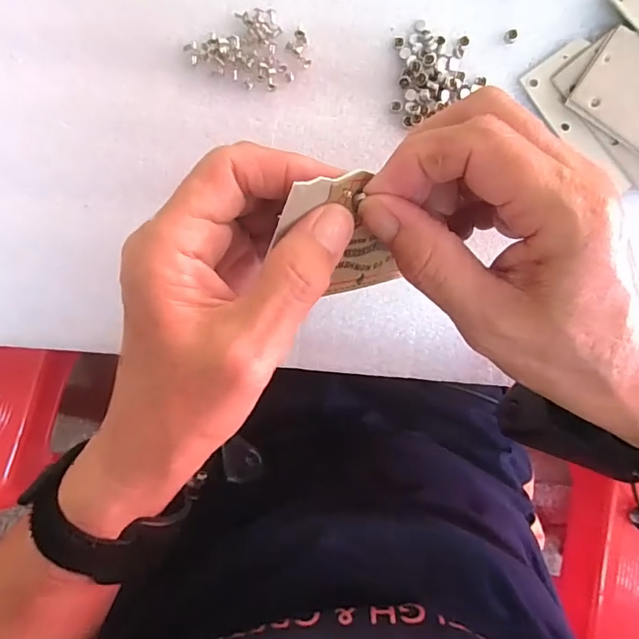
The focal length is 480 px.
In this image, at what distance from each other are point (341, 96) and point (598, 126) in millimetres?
142

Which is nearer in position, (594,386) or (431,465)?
(594,386)

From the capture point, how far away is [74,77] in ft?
0.829

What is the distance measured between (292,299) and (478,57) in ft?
0.650

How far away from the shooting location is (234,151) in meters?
0.161

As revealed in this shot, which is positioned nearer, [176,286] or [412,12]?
[176,286]

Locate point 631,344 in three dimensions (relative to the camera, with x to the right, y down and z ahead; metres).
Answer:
(0.104, 0.008, 0.160)

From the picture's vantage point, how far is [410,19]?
25.5 centimetres

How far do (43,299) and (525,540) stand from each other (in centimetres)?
36.4

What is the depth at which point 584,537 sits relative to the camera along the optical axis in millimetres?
611

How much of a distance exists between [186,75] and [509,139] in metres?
0.189

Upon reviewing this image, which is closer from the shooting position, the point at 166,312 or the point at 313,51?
the point at 166,312

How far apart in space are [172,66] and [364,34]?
4.24 inches

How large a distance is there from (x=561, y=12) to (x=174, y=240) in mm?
257

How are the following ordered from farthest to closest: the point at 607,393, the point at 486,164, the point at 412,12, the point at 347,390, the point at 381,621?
1. the point at 347,390
2. the point at 412,12
3. the point at 381,621
4. the point at 607,393
5. the point at 486,164

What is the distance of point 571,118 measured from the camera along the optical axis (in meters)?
0.258

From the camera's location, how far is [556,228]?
0.144 meters

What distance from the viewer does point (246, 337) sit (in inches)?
6.08

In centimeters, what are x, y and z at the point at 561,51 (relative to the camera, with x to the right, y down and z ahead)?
(13.6, -15.2, 25.9)

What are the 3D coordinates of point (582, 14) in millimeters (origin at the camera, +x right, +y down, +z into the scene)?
(148, -173, 257)

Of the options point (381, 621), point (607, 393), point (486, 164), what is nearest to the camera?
point (486, 164)

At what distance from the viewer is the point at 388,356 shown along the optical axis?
0.892 feet

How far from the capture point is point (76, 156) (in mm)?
257
